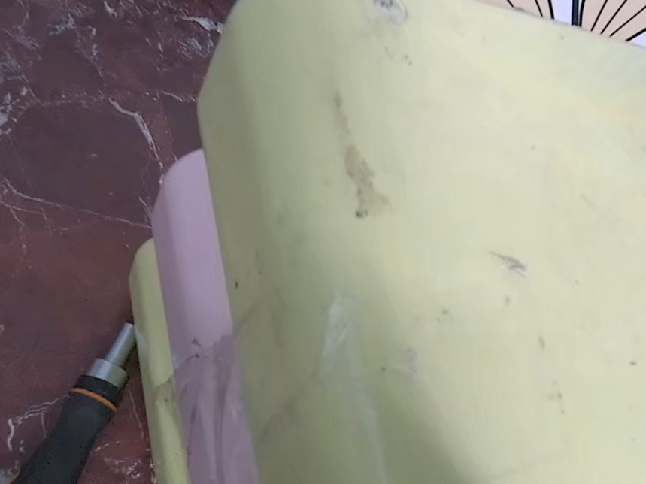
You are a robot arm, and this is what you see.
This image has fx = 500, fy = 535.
Q: How far away does pixel (514, 455) sit from the point where this was shot?
[a] 45cm
[b] 95cm
[c] 21cm
[d] 10cm
A: [d] 10cm
Q: What's the depth of pixel (56, 186) in this frame?
[a] 45cm
[b] 65cm
[c] 31cm
[d] 95cm
A: [c] 31cm
Q: distance camera pixel (347, 207)
[a] 21cm
[b] 11cm
A: [b] 11cm
Q: camera to pixel (462, 231) distance pls
[a] 6cm
[b] 12cm
A: [b] 12cm
Q: Let me know the depth of pixel (426, 160).
[a] 12cm
[b] 17cm
A: [a] 12cm
Q: How far is pixel (426, 160) to pixel (343, 323)?
[a] 7cm
[b] 4cm
A: [b] 4cm
